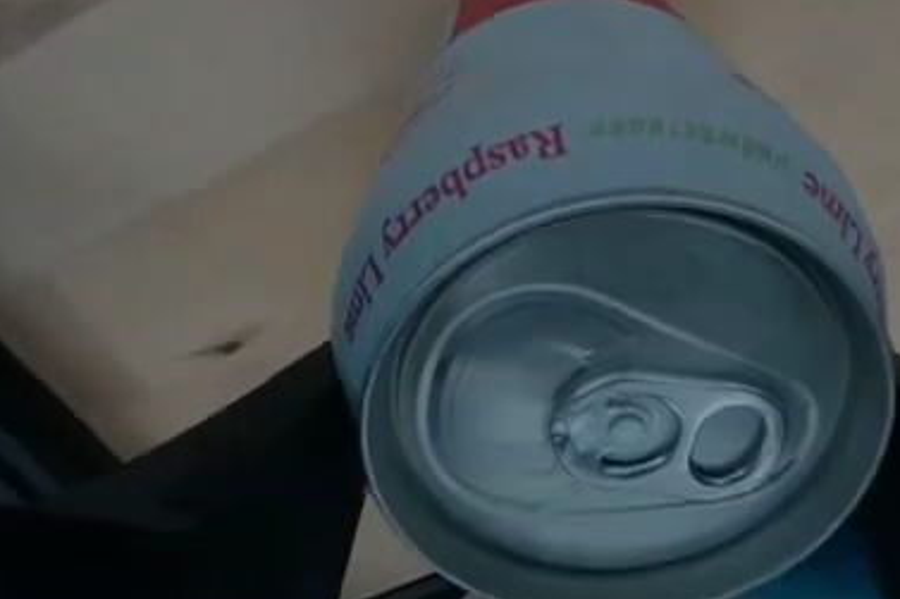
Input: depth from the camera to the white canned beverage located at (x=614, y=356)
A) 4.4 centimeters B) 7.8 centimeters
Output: B
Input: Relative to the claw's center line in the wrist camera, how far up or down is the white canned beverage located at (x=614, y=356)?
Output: up 1.8 centimeters
